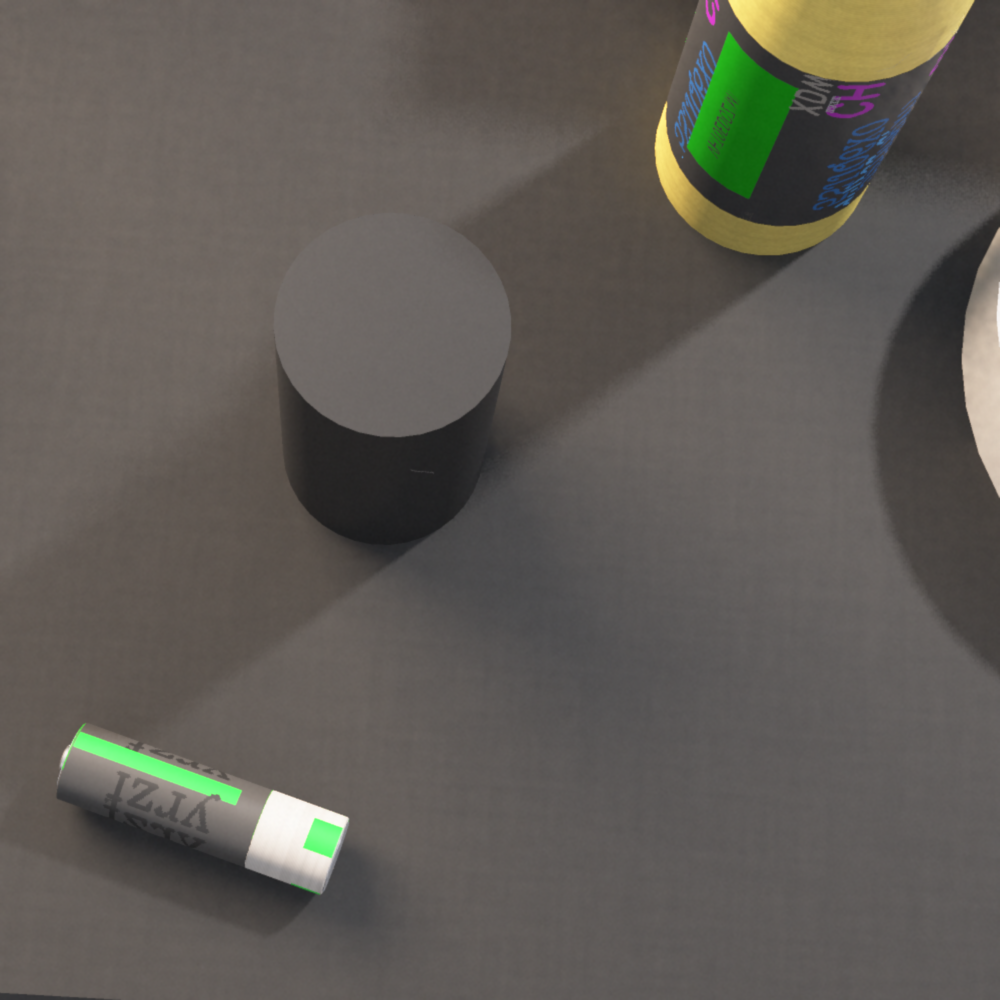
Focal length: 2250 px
[INFO] estimated depth of the cylinder near 388,374: 0.36 metres
[INFO] the battery near 201,807 depth estimate: 0.39 metres
[INFO] camera-to-spot at 257,8 distance: 0.45 metres
[INFO] the spot at 449,460 distance from viewpoint: 0.38 metres
[INFO] the spot at 808,60 depth (from camera): 0.36 metres
[INFO] the spot at 497,329 depth from viewpoint: 0.36 metres
[INFO] the spot at 980,293 camera range: 0.43 metres
[INFO] camera range to the spot at 274,859: 0.39 metres
